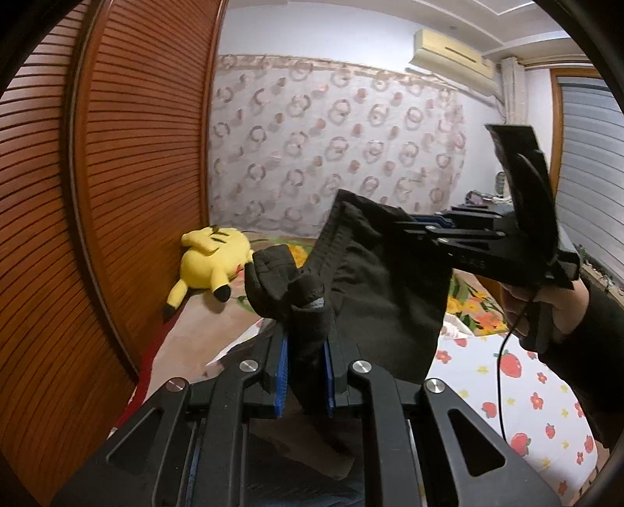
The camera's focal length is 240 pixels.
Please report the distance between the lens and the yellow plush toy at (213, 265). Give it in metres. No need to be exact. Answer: 0.8m
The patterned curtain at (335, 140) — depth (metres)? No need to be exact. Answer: 1.7m
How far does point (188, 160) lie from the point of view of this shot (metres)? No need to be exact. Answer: 0.8m
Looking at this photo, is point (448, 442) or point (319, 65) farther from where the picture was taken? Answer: point (319, 65)
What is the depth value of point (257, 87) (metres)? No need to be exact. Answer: 1.5m
